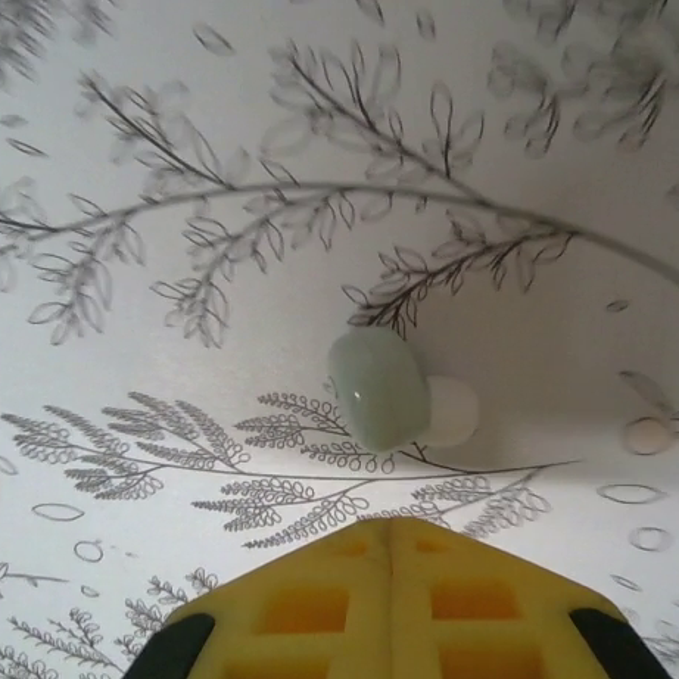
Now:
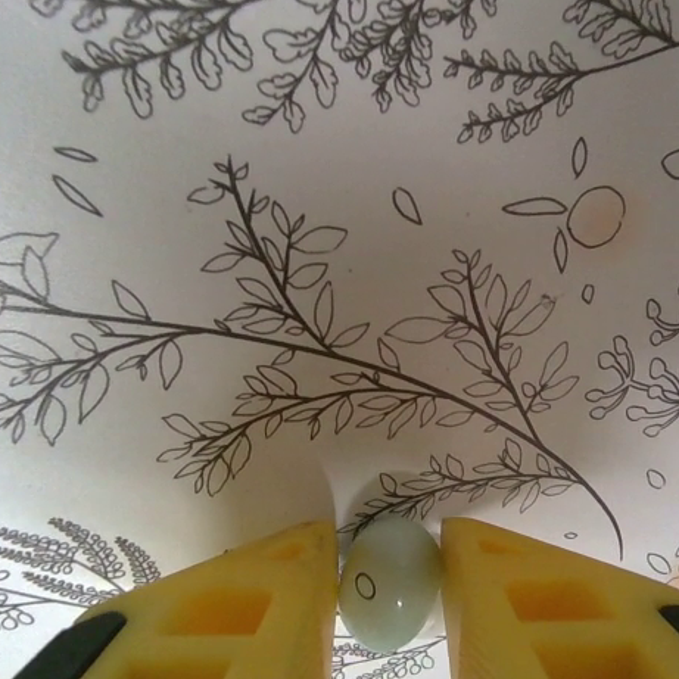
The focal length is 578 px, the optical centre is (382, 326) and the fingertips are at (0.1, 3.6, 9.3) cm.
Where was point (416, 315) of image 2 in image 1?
[275, 123]
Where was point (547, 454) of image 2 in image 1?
[508, 213]
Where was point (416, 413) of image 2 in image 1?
[336, 216]
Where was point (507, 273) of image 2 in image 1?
[330, 47]
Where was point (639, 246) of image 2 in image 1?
out of view
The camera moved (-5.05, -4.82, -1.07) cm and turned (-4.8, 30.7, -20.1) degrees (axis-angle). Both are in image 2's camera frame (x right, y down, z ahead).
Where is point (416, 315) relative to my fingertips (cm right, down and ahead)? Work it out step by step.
Match in image 1: (275, 123)
Lens distortion: small
With the camera's turn undone = (275, 123) rotated by (4.8, -30.7, 20.1) degrees = (-3, -92)
Shift in x = -3 − 416 = -419 px
Pixels from centre = -3 − 382 = -385 px
Depth = (focal length × move right − pixels from centre × move ahead) ÷ shift = (578 × (-5.05) − (-385) × (-1.07)) ÷ (-419) = (-2918.9 − 411.95) ÷ (-419) = -3330.85 ÷ (-419) = 7.9 cm
Right of the camera = (x − centre x) × depth ÷ focal length = (416 − 382) × 7.9 ÷ 578 = 0.5 cm
Down from the camera = (y − centre y) × depth ÷ focal length = (315 − 326) × 7.9 ÷ 578 = -0.2 cm
From the fingertips = (right, down, depth) − fingertips = (0.5, -0.2, 7.9) − (0.1, 3.6, 9.3) = (0.4, -3.8, -1.4) cm
Between the fingers? no
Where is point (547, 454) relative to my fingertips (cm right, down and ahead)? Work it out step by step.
Match in image 1: (508, 213)
Lens distortion: small
With the camera's turn undone = (508, 213) rotated by (4.8, -30.7, 20.1) degrees = (238, 156)
Shift in x = 238 − 547 = -309 px
Pixels from centre = 238 − 382 = -144 px
Depth = (focal length × move right − pixels from centre × move ahead) ÷ shift = (578 × (-5.05) − (-144) × (-1.07)) ÷ (-309) = (-2918.9 − 154.08) ÷ (-309) = -3072.98 ÷ (-309) = 9.9 cm
Right of the camera = (x − centre x) × depth ÷ focal length = (547 − 382) × 9.9 ÷ 578 = 2.8 cm
Down from the camera = (y − centre y) × depth ÷ focal length = (454 − 326) × 9.9 ÷ 578 = 2.2 cm
From the fingertips = (right, down, depth) − fingertips = (2.8, 2.2, 9.9) − (0.1, 3.6, 9.3) = (2.7, -1.4, 0.6) cm
Between the fingers? maybe
